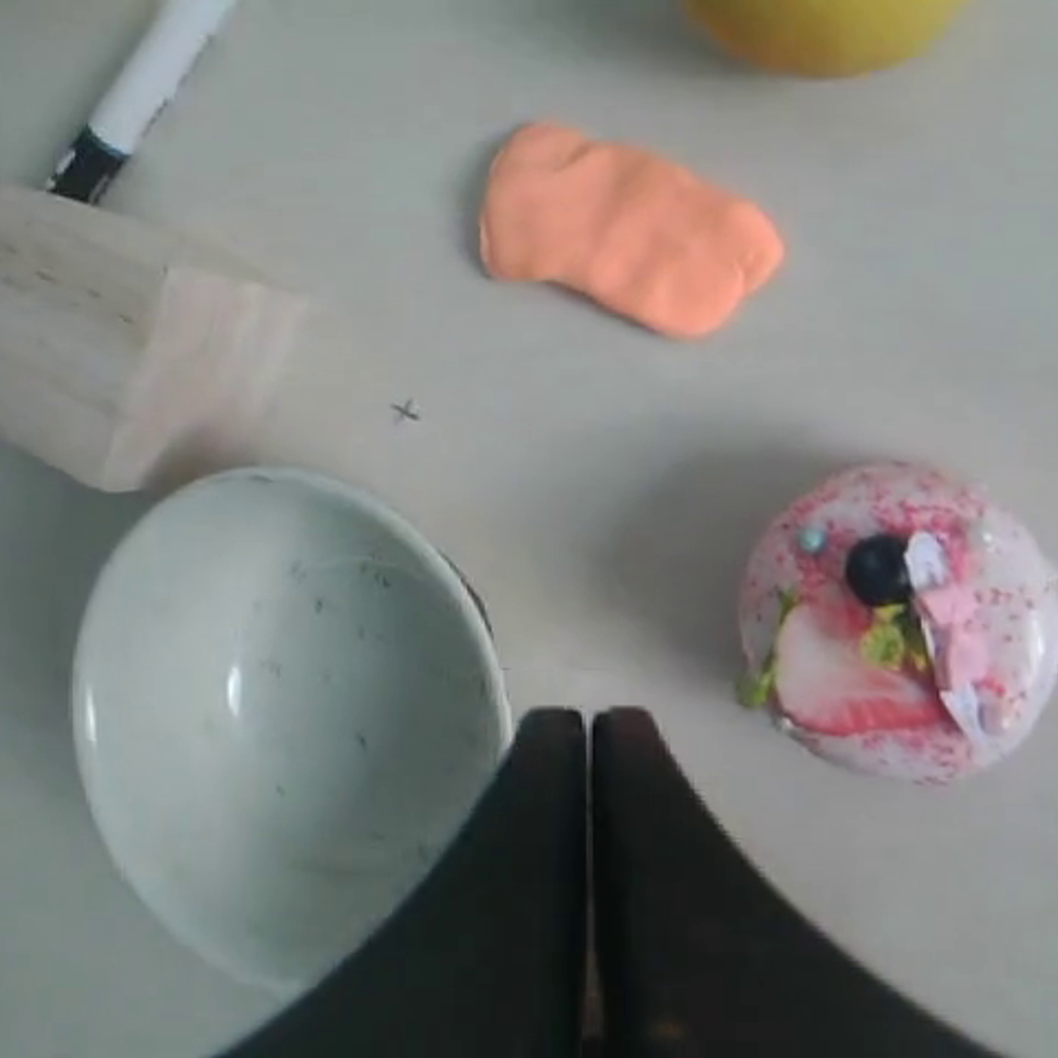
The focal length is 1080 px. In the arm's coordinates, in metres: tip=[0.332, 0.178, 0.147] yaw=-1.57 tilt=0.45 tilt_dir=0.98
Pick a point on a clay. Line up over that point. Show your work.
Clay: at (631, 230)
Spot straight below the gripper: (791, 583)
Gap right in the image ≈ -0.052 m
Gap up in the image ≈ 0.081 m
Image right, in the arm's axes = (cos(yaw), sin(yaw)) = (cos(-1.57), sin(-1.57)) = (0.001, -1.000)
Image up, in the arm's axes = (-sin(yaw), cos(yaw)) = (1.000, 0.001)
Move = gap right × image right + gap up × image up = -0.052 × (0.001, -1.000) + 0.081 × (1.000, 0.001) = (0.081, 0.052) m
Target = tip + move = (0.332, 0.178) + (0.081, 0.052) = (0.413, 0.230) m
Length of the move = √(0.081² + 0.052²) = 0.096 m
Lined up before moving (within 0.02 m)? 0.096 ≥ 0.02, so no
